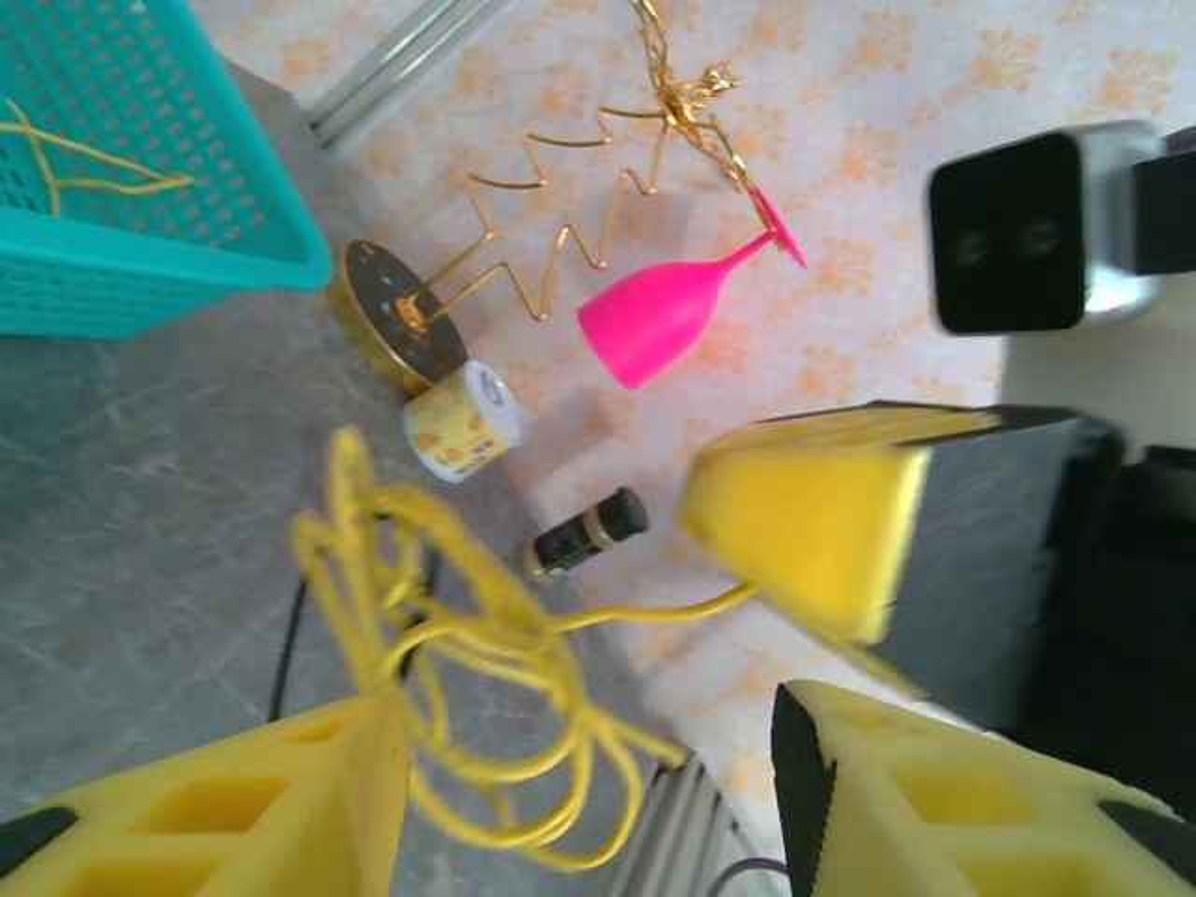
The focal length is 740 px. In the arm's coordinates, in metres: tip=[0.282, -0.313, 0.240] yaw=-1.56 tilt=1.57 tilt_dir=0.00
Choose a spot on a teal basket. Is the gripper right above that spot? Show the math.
Teal basket: pixel (126, 79)
Where the gripper would land: below the picture
Error right in the picture: about -0.201 m
Error up in the picture: about 0.341 m
Picture right, in the arm's axes = (cos(yaw), sin(yaw)) = (cos(-1.56), sin(-1.56)) = (0.011, -1.000)
Picture up, in the arm's axes = (-sin(yaw), cos(yaw)) = (1.000, 0.011)
Move = error right * picture right + error up * picture up = -0.201 * (0.011, -1.000) + 0.341 * (1.000, 0.011) = (0.339, 0.205) m
Goal = tip + move = (0.282, -0.313) + (0.339, 0.205) = (0.621, -0.108) m
Length of the move = sqrt(0.339^2 + 0.205^2) = 0.396 m
Lined up (within 0.02 m)? 0.396 >= 0.02, so no
